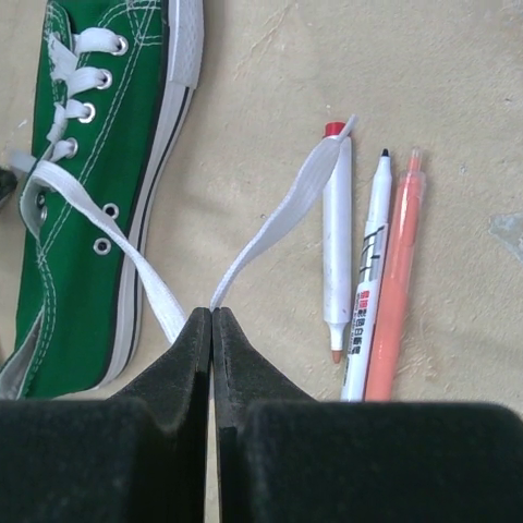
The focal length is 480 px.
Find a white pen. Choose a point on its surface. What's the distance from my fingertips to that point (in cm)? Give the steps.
Where the fingertips would meet: pixel (211, 317), depth ≈ 15.0 cm
White pen: pixel (338, 193), depth ≈ 21.5 cm
Ahead = object depth - fingertip depth = 21.5 - 15.0 = 6.5 cm
Right of the fingertips ≈ 5.7 cm
Down from the fingertips ≈ -5.0 cm
Distance = √(ahead² + right² + down²) = √(6.5² + 5.7² + (-5.0)²) = 10.0 cm
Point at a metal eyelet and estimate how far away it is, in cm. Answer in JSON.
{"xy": [104, 245], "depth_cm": 22.4}
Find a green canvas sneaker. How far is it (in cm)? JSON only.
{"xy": [120, 60], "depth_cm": 21.4}
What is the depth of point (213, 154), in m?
0.25
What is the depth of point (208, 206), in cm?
25.1
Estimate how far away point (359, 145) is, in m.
0.22
